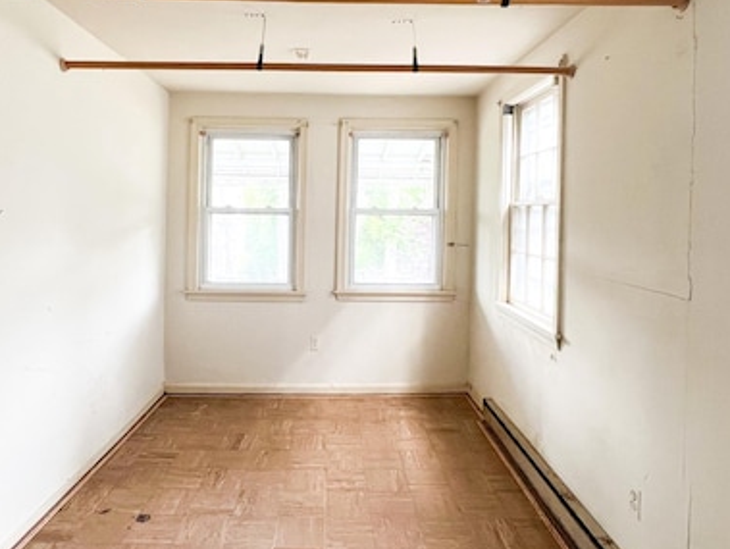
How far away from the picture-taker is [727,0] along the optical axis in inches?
60.5

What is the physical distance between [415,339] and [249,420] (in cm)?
143

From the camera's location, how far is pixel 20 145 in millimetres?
2098

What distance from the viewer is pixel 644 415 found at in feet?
6.71

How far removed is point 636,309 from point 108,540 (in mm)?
2362

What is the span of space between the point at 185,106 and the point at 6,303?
2.39m

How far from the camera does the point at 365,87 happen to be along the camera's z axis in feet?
12.5

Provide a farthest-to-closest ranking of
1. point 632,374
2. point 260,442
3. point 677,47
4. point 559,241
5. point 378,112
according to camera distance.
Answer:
point 378,112, point 260,442, point 559,241, point 632,374, point 677,47

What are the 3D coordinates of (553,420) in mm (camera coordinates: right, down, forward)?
(947, 726, 2863)

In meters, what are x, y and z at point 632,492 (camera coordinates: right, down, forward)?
(0.98, 0.79, 2.13)

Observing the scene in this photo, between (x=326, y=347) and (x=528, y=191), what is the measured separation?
1980mm

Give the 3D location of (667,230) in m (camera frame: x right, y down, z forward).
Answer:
(1.01, -0.16, 1.86)

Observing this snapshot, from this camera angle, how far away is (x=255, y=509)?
2.65m

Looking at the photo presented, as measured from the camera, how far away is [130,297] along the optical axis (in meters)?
3.43

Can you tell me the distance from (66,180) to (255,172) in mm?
1810

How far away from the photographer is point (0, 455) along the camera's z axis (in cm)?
212

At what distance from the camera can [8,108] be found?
2.00 metres

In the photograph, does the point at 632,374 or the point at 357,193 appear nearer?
the point at 632,374

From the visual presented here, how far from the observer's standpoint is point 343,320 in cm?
431

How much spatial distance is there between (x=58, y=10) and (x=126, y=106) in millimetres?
891

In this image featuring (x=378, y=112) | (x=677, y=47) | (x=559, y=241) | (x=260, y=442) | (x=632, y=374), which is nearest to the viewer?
(x=677, y=47)

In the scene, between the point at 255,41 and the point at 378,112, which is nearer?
the point at 255,41

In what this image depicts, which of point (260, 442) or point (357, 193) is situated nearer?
point (260, 442)
